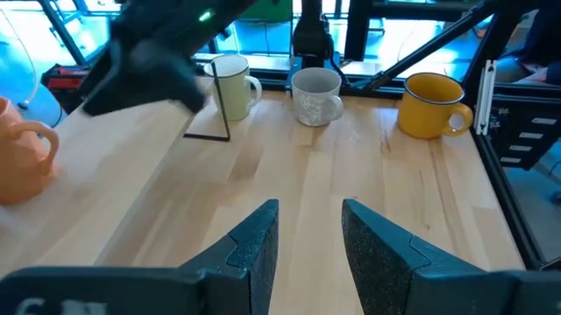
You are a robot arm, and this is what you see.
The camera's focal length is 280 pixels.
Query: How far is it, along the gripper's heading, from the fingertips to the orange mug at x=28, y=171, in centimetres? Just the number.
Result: 19.4
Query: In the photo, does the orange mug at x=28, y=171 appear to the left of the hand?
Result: Yes.
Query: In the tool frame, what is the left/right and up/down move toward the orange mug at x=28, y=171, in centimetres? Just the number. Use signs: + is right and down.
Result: [-29.6, 6.4]
